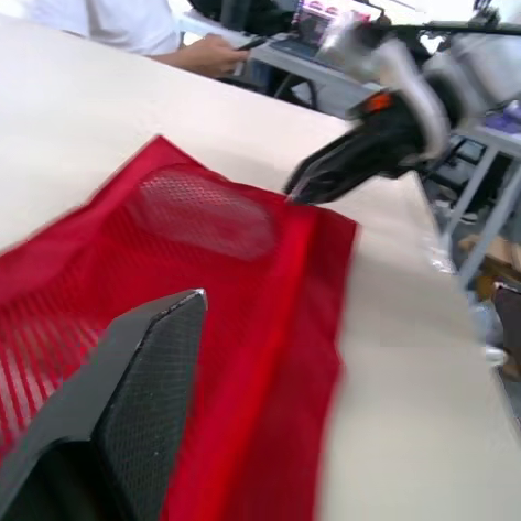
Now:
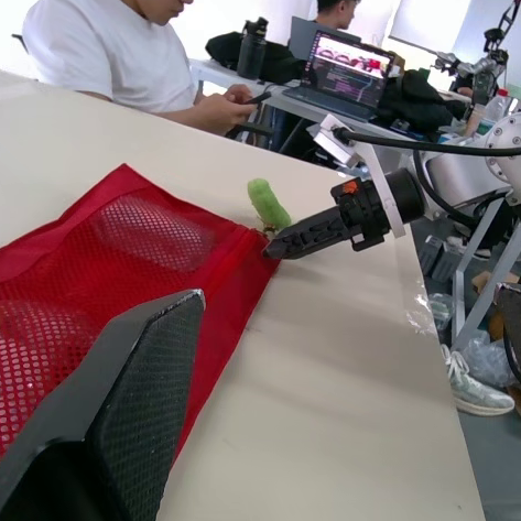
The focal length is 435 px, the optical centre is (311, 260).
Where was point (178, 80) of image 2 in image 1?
[160, 26]
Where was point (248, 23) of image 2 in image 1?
out of view
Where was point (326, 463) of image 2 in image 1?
[354, 390]
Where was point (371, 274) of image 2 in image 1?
[380, 214]
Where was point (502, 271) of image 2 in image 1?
[492, 231]
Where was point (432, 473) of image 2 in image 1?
[461, 401]
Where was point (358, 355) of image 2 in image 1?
[375, 289]
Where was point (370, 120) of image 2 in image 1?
hidden
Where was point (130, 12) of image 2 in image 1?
out of view
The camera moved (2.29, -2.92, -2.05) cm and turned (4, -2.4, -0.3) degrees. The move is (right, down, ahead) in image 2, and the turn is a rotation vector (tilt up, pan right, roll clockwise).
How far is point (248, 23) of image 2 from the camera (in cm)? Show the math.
Match in image 1: out of view, so can't triangulate
Depth by eye ≈ 139.4 cm
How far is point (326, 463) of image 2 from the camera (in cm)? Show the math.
Match in image 1: (354, 390)
Lens distortion: small
Without the rotation = (354, 390) rotated by (-4, 2.4, 0.3) degrees = (373, 425)
Shift in x = 373 − 326 = 47 px
Pixels from centre = 373 − 311 = 62 px
Depth = (focal length × move right − pixels from centre × move ahead) / shift = (435 × 2.29 − 62 × (-2.05)) / 47 = (996.15 − (-127.1)) / 47 = 1123.25 / 47 = 23.9 cm
